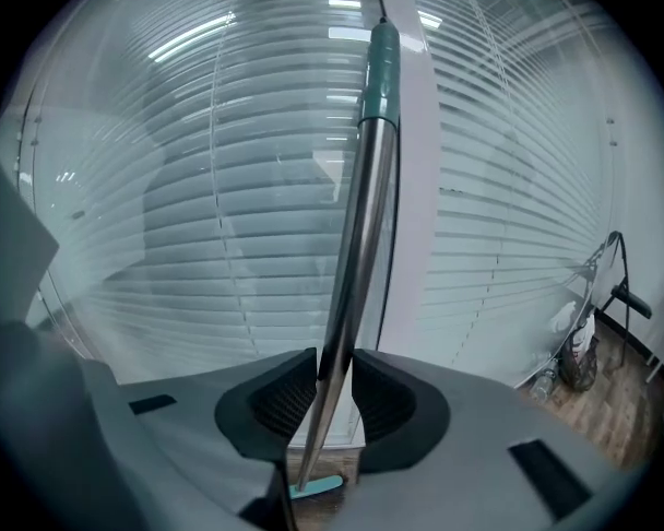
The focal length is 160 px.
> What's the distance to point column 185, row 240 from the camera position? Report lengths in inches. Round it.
6in.
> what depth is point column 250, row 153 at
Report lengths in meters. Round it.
0.12m.
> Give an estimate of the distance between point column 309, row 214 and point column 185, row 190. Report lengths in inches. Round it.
5in.
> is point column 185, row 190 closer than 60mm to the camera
Nope.
